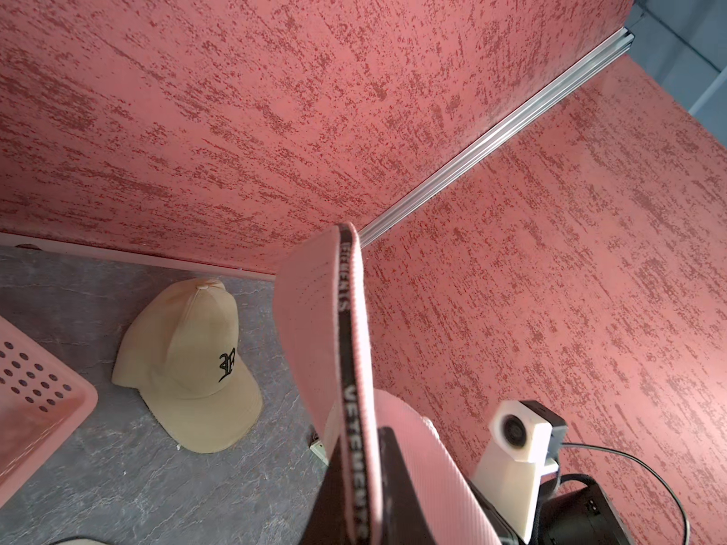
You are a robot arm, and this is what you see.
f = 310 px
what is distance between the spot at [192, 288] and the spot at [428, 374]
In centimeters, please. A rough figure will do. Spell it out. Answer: fifty-seven centimetres
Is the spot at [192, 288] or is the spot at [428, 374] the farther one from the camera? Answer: the spot at [428, 374]
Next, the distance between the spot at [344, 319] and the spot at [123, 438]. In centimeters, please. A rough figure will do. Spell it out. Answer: forty-six centimetres
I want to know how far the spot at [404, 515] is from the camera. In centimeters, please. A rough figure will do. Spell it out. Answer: six centimetres
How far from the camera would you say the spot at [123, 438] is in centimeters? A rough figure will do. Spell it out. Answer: thirty-eight centimetres
